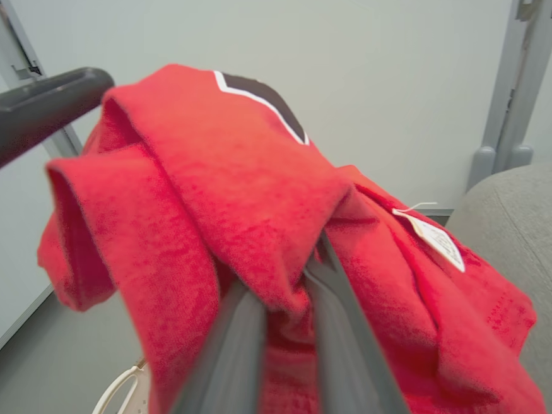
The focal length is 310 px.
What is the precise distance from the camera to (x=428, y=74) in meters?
0.59

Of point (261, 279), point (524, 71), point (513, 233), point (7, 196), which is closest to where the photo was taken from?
point (261, 279)

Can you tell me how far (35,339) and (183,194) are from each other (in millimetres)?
926

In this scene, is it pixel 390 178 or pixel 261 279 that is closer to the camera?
pixel 261 279

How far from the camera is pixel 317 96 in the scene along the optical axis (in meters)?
0.66

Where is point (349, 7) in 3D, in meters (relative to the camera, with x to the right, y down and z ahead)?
(0.129, -0.352, 0.555)

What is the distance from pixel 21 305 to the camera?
26.01 inches

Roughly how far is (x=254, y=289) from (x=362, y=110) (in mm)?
645

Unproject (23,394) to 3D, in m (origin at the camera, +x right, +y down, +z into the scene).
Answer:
(-0.533, 0.395, 0.613)

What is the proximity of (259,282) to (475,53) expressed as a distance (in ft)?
2.19

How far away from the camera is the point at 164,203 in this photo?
0.273 feet

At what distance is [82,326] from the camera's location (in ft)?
2.46

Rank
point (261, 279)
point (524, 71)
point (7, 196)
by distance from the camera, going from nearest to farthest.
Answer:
point (261, 279) < point (524, 71) < point (7, 196)

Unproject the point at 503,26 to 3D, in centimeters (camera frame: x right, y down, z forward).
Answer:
(38.9, -30.8, 52.2)

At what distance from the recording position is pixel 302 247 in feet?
0.27

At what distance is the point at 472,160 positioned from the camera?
66.0 cm

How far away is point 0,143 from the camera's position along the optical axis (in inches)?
3.67

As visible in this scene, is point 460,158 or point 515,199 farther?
point 460,158

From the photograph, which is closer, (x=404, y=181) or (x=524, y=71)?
(x=524, y=71)

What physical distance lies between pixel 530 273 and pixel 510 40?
1.558ft

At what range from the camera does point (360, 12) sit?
556 mm
